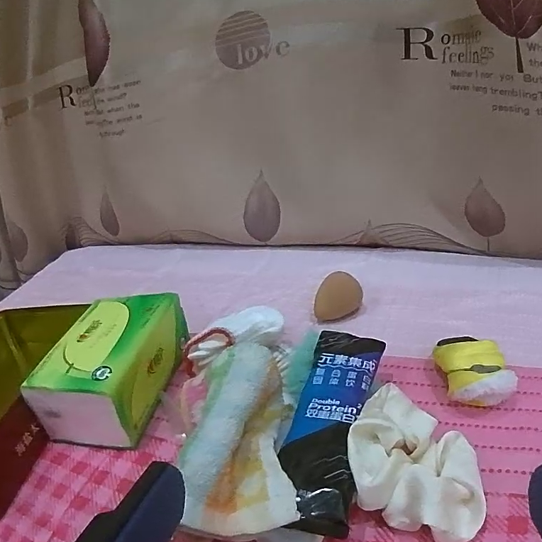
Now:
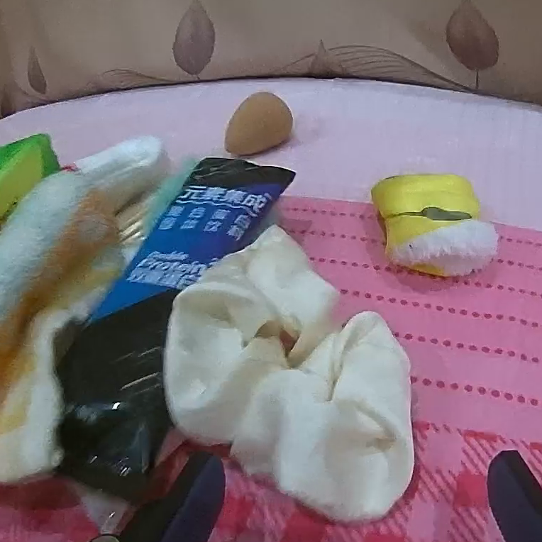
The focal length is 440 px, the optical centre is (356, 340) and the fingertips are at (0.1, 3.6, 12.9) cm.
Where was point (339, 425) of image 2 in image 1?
[447, 491]
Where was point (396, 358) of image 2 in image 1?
[471, 454]
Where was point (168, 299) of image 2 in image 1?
[342, 428]
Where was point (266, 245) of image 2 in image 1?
[390, 395]
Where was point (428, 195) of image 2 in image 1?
[474, 356]
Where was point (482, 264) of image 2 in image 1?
[508, 396]
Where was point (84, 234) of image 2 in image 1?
[270, 386]
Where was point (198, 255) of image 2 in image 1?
[346, 401]
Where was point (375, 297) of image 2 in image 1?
[444, 423]
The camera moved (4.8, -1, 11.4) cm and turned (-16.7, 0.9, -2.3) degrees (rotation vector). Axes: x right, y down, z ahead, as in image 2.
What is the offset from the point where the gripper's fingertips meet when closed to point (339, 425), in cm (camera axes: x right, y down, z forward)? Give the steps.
Same point in image 1: (447, 491)
Lens distortion: too large to triangulate
Depth by eye ~ 12.1 cm
Right of the camera = (x - centre x) * depth / focal length = (339 - 356) * 12.1 / 440 = -0.5 cm
Down from the camera = (y - centre y) * depth / focal length = (425 - 340) * 12.1 / 440 = 2.3 cm
From the fingertips = (right, down, depth) - fingertips = (-0.5, 2.3, 12.1) - (0.1, 3.6, 12.9) = (-0.6, -1.3, -0.8) cm
Between the fingers? maybe
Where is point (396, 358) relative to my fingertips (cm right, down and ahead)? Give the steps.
Same point in image 1: (471, 454)
Lens distortion: too large to triangulate
Depth by eye ~ 13.6 cm
Right of the camera = (x - centre x) * depth / focal length = (396 - 356) * 13.6 / 440 = 1.2 cm
Down from the camera = (y - centre y) * depth / focal length = (358 - 340) * 13.6 / 440 = 0.6 cm
From the fingertips = (right, down, depth) - fingertips = (1.2, 0.6, 13.6) - (0.1, 3.6, 12.9) = (1.1, -3.0, 0.7) cm
Between the fingers? no
